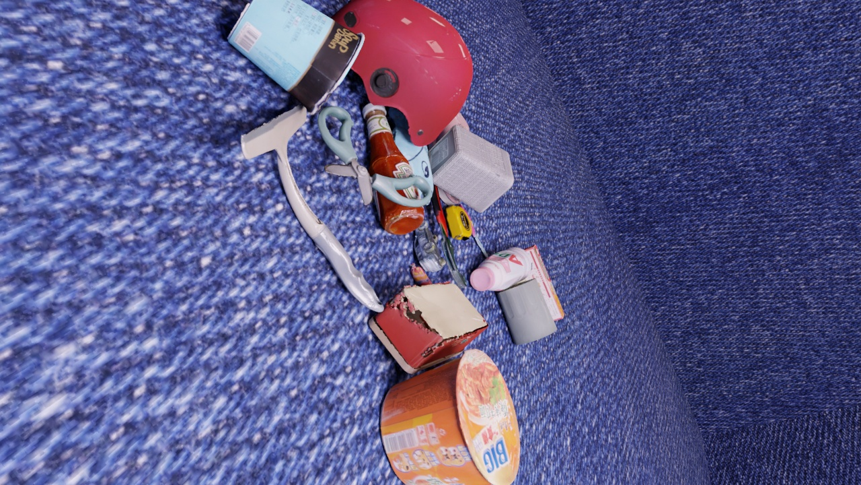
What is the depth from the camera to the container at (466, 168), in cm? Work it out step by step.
Edge pixels: (433, 146), (507, 190)
Real size across the line of sight: about 14.3 cm
Size in the image = sqrt((507 - 433)^2 + (190 - 146)^2) = 86 px
Focal length: about 620 px
Distance = focal length * real size / size in the image = 620 * 14.3 / 86 = 103.1 cm
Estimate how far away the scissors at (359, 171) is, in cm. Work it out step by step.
Edge pixels: (320, 112), (428, 204)
Real size across the line of sight: about 17.9 cm
Size in the image = sqrt((428 - 320)^2 + (204 - 112)^2) = 142 px
Distance = focal length * real size / size in the image = 620 * 17.9 / 142 = 78.2 cm
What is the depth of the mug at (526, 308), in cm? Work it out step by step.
Edge pixels: (515, 285), (537, 340)
Real size across the line of sight: about 11.2 cm
Size in the image = sqrt((537 - 515)^2 + (340 - 285)^2) = 59 px
Distance = focal length * real size / size in the image = 620 * 11.2 / 59 = 117.7 cm
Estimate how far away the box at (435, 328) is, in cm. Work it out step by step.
Edge pixels: (388, 351), (463, 292)
Real size across the line of sight: about 12.0 cm
Size in the image = sqrt((463 - 388)^2 + (351 - 292)^2) = 95 px
Distance = focal length * real size / size in the image = 620 * 12.0 / 95 = 78.3 cm
